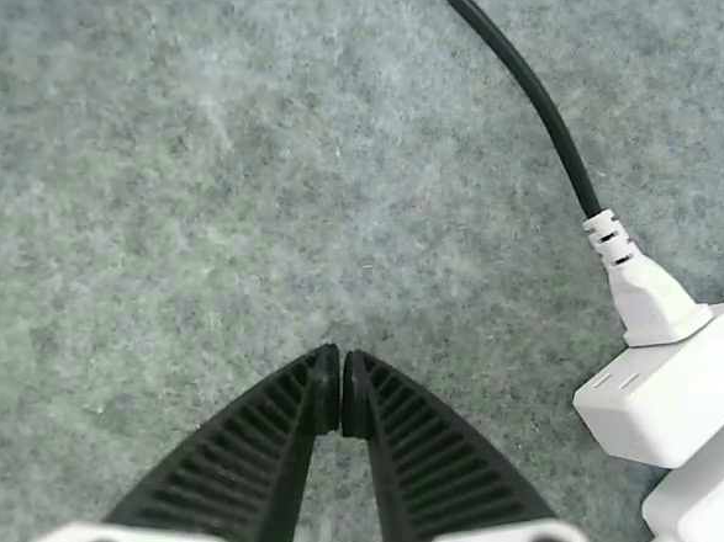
the socket at 669,394 distance from viewpoint: 0.136 meters
estimated depth of the spot at 170,237: 0.146 meters
nearest to cam (the spot at 237,436|the spot at 577,256): the spot at 237,436
distance camera to the spot at 449,115: 0.162 meters
viewer distance to the white plug at 644,296: 0.147 meters
d(the spot at 25,296, the socket at 669,394): 0.160 meters
the spot at 291,323 camera depth: 0.149 meters
camera-to-spot at 697,509 distance: 0.142 meters
